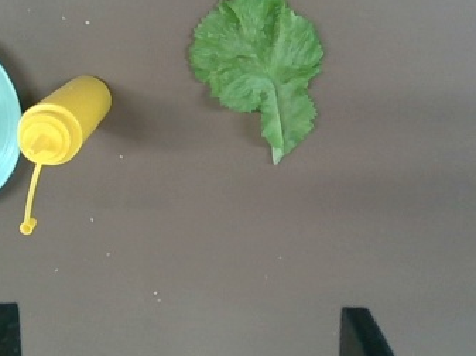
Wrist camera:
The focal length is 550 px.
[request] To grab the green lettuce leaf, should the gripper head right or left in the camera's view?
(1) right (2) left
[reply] 1
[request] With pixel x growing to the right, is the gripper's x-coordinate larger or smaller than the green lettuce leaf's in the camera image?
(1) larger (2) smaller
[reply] 2
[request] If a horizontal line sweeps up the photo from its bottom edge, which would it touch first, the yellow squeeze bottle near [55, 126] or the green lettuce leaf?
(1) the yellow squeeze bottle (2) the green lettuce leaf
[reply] 1
